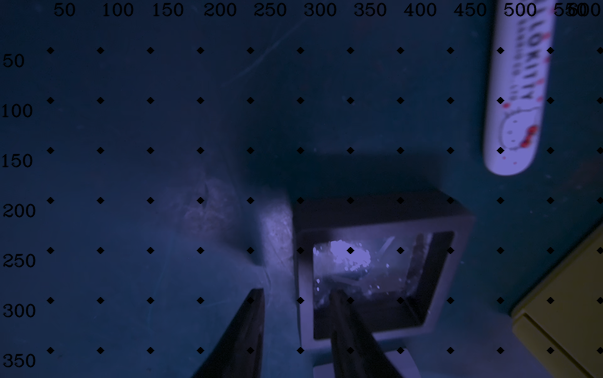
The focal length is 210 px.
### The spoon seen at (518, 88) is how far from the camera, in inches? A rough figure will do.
3 inches

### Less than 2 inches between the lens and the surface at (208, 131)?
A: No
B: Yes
A

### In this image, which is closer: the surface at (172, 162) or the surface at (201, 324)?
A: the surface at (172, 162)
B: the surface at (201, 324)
A

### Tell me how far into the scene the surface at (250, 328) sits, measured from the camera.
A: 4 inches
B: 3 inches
B

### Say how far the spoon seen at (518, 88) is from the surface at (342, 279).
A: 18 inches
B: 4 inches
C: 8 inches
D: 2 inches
B

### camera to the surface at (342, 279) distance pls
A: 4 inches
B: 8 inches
A

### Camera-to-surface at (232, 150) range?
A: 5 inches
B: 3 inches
B

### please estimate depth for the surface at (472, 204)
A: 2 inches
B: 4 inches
B

